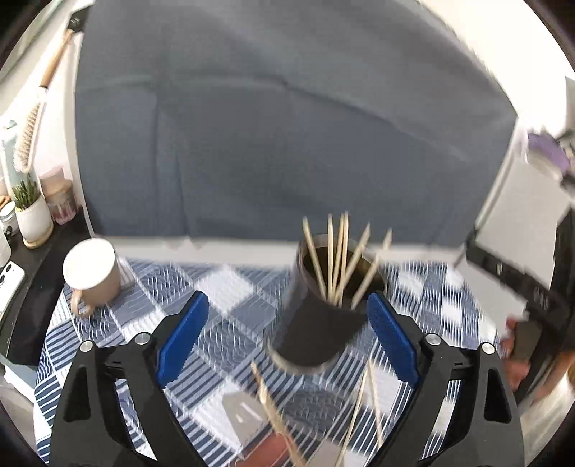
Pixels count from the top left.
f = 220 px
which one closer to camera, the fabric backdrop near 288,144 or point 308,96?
point 308,96
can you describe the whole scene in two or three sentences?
a black container holding several thin light-coloured sticks stands on a blue and white patterned cloth, with more sticks lying in front of it and a cream cup off to the left. a big dark grey panel or sheet is behind it, and a small potted plant sits at the left edge. two black gripper fingers with blue pads reach in from the bottom, and part of a hand and a black object show at the right.
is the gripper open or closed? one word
open
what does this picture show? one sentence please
a gripper's view of a patterned tabletop with a dark container of thin sticks, some loose sticks and a cream cup.
